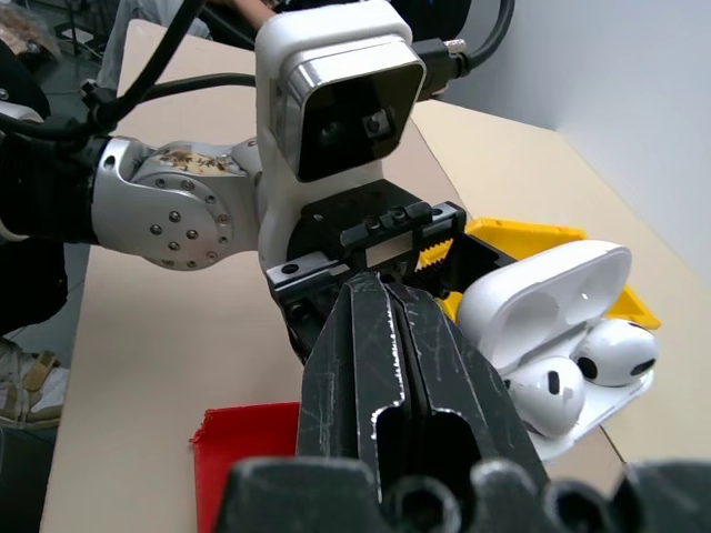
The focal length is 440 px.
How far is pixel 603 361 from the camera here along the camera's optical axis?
0.390ft

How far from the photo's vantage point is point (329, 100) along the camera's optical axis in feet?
0.406

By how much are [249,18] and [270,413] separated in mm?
1034

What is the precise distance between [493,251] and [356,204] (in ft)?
0.175

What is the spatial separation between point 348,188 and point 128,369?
181mm

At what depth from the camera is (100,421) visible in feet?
0.769

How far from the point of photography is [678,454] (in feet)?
1.215

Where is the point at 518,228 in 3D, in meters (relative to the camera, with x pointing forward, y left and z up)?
(0.408, -0.156, 0.035)

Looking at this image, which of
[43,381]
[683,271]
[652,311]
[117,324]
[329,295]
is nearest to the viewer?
[329,295]

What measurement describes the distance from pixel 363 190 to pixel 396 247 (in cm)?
2.9

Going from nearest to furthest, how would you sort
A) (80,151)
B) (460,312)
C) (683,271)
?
(460,312)
(80,151)
(683,271)

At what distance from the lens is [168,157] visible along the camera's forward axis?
217 millimetres

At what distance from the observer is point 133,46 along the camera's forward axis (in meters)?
0.508

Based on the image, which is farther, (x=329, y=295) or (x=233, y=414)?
(x=233, y=414)

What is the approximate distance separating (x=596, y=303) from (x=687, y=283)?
24.58 inches

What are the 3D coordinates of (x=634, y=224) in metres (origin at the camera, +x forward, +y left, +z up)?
(0.686, -0.447, 0.064)

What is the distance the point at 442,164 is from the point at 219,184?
1.438 feet

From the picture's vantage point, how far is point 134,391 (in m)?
0.251

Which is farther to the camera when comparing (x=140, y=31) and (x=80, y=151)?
(x=140, y=31)

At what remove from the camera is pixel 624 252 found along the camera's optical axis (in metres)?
0.117

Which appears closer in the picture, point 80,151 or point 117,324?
point 80,151

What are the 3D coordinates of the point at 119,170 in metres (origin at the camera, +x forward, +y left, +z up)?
(0.201, 0.106, 0.044)

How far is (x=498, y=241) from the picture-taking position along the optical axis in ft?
1.338
